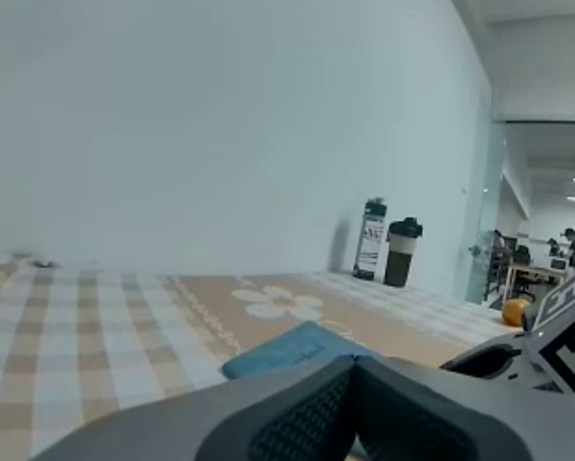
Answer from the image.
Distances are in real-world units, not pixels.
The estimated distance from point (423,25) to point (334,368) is 1.508 m.
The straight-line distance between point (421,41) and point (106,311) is 1.459 m.
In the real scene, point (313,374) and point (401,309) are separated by 0.559 m, point to point.
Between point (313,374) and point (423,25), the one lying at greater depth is point (423,25).
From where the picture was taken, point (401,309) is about 0.584 m away.
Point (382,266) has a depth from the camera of 0.892 m.
